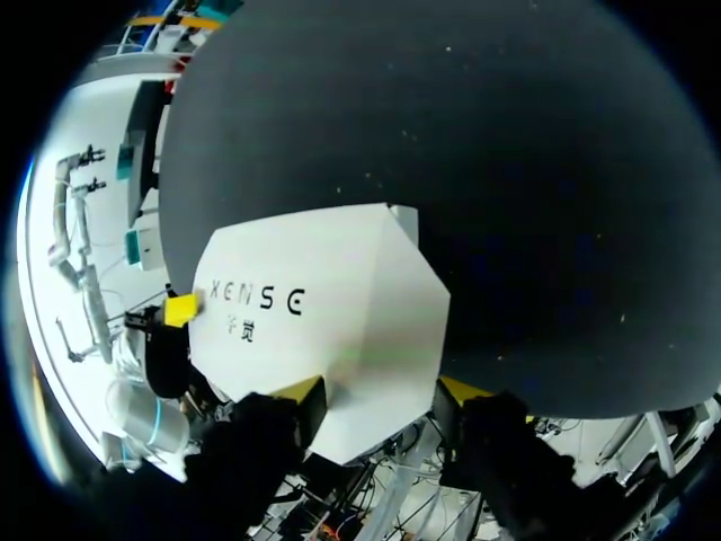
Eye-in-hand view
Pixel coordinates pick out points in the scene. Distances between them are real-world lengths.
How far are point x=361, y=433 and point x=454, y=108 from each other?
20.0 cm
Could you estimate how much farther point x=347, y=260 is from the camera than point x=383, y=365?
2.1 cm
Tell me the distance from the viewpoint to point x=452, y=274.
15.0 cm
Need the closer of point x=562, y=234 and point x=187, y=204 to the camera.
Point x=562, y=234
